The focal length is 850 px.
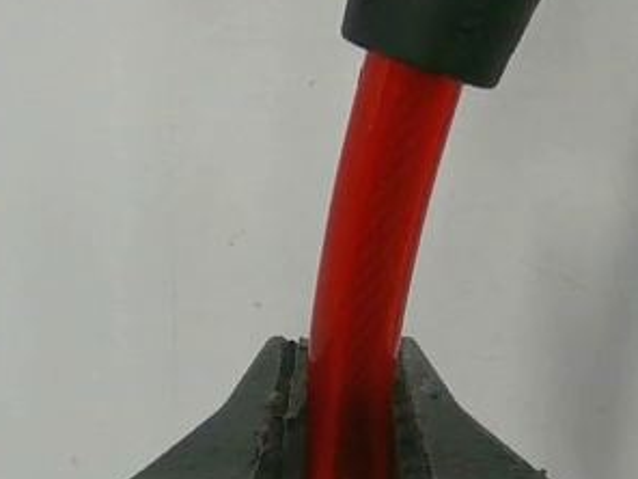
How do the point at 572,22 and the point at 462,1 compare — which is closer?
the point at 462,1

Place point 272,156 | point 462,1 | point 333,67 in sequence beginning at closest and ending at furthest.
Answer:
point 462,1 → point 333,67 → point 272,156

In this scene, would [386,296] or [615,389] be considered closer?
[386,296]

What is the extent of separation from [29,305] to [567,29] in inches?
12.32

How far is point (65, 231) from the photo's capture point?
16.19 inches

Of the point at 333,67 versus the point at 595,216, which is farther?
the point at 333,67

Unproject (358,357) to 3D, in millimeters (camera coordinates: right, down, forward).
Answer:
(5, 15, 110)

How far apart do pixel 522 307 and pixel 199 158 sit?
14.9cm

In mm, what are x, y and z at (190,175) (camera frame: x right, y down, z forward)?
(-52, -26, 351)

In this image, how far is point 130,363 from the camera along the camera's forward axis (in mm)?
396

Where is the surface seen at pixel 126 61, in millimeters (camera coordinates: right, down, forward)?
(-82, -76, 364)

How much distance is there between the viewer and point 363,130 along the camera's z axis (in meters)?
0.099

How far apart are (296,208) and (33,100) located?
0.549ft

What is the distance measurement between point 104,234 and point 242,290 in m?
0.087

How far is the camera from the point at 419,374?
12.1 cm

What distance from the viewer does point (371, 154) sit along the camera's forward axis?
0.099 metres

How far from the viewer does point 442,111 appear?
0.097 meters

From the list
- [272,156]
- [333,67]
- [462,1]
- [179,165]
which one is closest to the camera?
[462,1]

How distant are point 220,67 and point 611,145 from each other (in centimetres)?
15.7

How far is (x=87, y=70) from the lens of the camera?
1.252 ft

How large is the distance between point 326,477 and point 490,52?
6.1 centimetres

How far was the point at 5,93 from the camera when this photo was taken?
0.424 m

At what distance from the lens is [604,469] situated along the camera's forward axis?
0.256 metres
